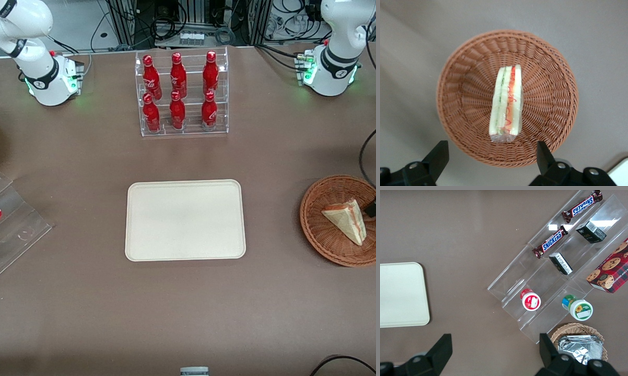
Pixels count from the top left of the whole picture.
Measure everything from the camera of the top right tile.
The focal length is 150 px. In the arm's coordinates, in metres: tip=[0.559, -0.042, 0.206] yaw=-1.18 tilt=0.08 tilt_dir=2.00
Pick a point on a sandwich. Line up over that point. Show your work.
Sandwich: pixel (507, 104)
Where the gripper would land: (501, 118)
Error right in the picture ≈ 0.008 m
Error up in the picture ≈ 0.019 m
Picture right, in the arm's axes = (cos(yaw), sin(yaw)) = (cos(-1.18), sin(-1.18)) = (0.381, -0.925)
Picture up, in the arm's axes = (-sin(yaw), cos(yaw)) = (0.925, 0.381)
Move = error right * picture right + error up * picture up = 0.008 * (0.381, -0.925) + 0.019 * (0.925, 0.381) = (0.021, 0.000) m
New position = tip + move = (0.559, -0.042) + (0.021, 0.000) = (0.580, -0.042) m
Length of the move = sqrt(0.021^2 + 0.000^2) = 0.021 m
Lined up before the move (within 0.02 m)? 0.021 >= 0.02, so no
